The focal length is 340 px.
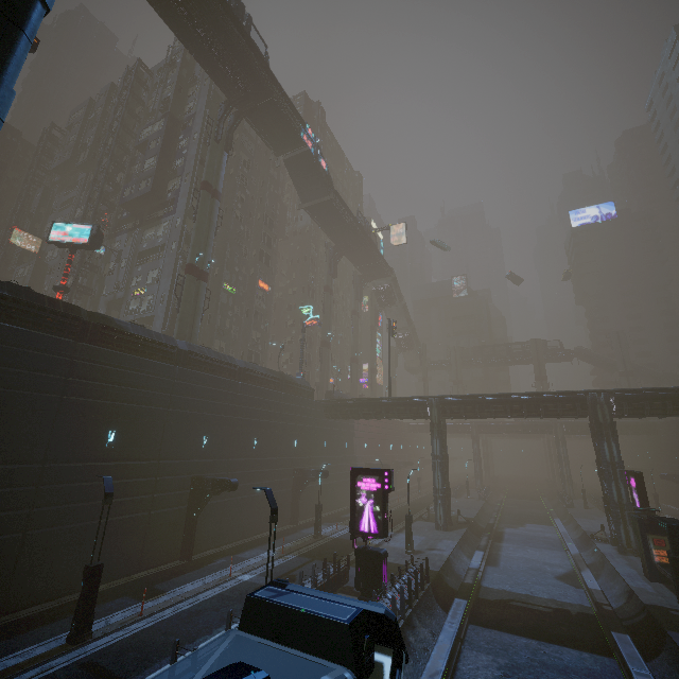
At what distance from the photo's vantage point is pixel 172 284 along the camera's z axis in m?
34.6

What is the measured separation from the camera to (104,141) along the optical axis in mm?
46156

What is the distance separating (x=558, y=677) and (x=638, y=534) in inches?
519

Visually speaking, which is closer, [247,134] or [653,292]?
[247,134]

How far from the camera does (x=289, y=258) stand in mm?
62250

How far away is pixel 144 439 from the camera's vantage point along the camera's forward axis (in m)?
20.4

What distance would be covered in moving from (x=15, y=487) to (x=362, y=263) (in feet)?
174

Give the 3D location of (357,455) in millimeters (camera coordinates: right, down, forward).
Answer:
(2399, 15922, 46531)

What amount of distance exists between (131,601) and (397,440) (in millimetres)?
51492

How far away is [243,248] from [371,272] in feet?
82.6

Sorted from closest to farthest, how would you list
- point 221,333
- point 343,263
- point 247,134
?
1. point 221,333
2. point 247,134
3. point 343,263

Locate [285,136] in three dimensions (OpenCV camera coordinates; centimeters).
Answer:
(-621, -2356, 3938)

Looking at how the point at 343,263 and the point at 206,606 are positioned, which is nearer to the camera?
the point at 206,606

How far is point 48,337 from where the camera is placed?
16.5m

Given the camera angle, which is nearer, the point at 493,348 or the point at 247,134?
the point at 247,134

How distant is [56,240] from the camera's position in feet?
90.3

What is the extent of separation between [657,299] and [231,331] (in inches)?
3661

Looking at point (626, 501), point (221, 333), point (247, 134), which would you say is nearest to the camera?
point (626, 501)

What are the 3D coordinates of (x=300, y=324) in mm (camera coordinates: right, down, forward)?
(-6494, -2580, 56938)

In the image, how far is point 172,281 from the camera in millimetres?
34594

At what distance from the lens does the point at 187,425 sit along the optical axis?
2314 centimetres

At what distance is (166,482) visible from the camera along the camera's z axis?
21094 mm

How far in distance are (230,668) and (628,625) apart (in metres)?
22.5
